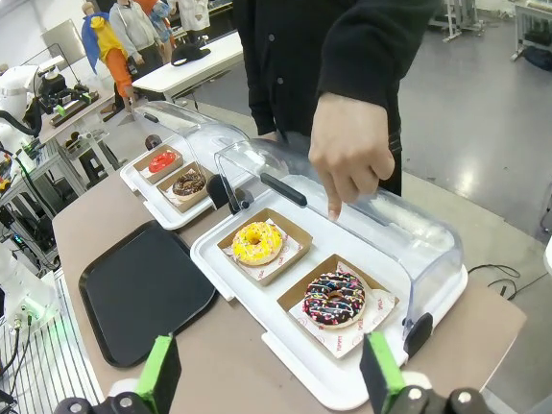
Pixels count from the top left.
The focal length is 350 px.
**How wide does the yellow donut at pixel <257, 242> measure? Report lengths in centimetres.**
I'd say 8.6 centimetres.

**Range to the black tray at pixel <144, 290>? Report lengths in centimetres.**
It's about 66.8 centimetres away.

